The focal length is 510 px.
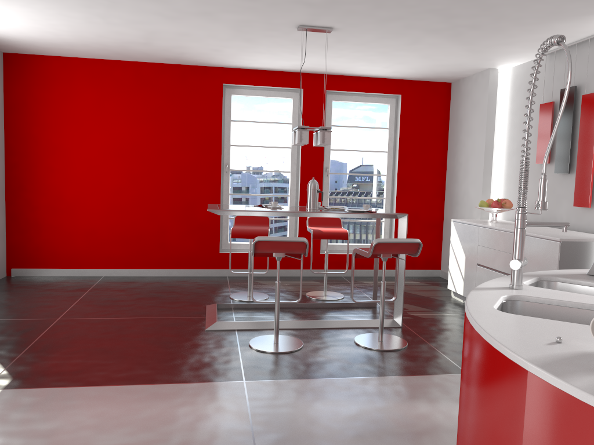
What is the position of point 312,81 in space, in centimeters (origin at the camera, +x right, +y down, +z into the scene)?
(20, -178, 650)

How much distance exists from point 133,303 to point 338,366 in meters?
2.43

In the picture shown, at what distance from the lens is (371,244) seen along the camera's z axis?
3760 millimetres

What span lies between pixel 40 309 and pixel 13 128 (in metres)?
2.46

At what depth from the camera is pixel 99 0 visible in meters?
4.01

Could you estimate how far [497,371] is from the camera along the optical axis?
1293mm

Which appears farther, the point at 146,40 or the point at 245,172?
the point at 245,172

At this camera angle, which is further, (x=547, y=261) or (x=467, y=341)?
(x=547, y=261)

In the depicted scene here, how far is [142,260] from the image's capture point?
635cm

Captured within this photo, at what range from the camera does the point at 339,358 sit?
3.68 m

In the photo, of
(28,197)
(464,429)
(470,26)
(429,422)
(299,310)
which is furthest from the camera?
(28,197)

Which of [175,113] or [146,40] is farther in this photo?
[175,113]

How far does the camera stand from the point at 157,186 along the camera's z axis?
630 cm

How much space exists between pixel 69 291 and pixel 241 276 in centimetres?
203

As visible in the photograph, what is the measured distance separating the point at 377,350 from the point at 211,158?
11.4 feet

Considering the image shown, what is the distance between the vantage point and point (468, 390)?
5.01 ft

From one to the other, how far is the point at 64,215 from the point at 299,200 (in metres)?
2.87

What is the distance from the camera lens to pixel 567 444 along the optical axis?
41.0 inches

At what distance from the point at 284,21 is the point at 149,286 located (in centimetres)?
322

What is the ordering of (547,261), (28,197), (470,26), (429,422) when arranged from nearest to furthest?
(429,422) → (547,261) → (470,26) → (28,197)

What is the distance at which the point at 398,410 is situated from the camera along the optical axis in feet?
9.43

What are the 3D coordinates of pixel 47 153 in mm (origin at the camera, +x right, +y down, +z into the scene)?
(-2938, -811, 6066)

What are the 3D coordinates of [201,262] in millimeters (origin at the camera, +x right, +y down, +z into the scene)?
(-1201, 500, 6476)
